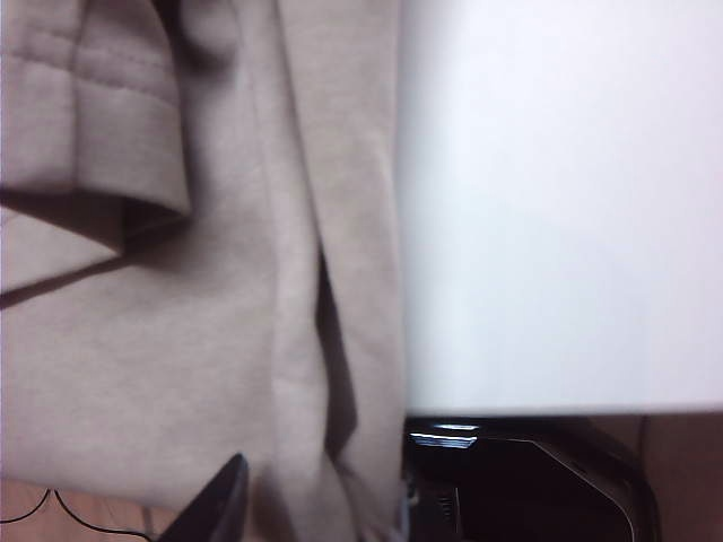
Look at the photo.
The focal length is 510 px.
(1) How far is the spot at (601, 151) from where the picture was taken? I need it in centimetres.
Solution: 7.9 centimetres.
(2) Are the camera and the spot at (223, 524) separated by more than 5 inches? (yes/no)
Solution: No.
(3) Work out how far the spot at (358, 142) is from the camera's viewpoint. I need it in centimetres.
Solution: The camera is 7.8 centimetres from the spot at (358, 142).
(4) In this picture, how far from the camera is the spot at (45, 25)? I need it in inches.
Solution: I'd estimate 3.2 inches.
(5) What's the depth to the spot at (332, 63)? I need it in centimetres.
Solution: The spot at (332, 63) sits about 7.9 centimetres away.
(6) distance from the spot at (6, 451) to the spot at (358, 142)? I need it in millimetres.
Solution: Estimated: 142 millimetres.
